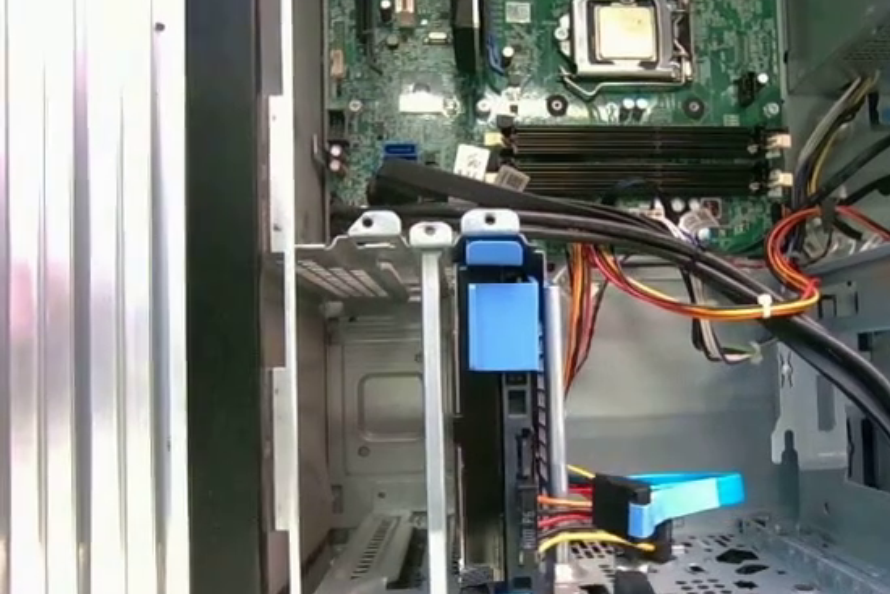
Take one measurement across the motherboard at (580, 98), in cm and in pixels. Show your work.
Real size ≈ 24.4 cm
Edge pixels: (327, 98), (780, 98)
Apparent size = 780 - 327 = 453 px
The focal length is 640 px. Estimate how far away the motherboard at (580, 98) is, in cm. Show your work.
Depth = focal length × real size / apparent size = 640 × 24.4 / 453 = 34.5 cm
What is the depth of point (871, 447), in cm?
34.7
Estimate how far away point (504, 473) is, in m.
0.193
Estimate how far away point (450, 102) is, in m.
0.334
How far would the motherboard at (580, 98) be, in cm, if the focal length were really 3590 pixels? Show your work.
Depth = focal length × real size / apparent size = 3590 × 24.4 / 453 = 193.4 cm
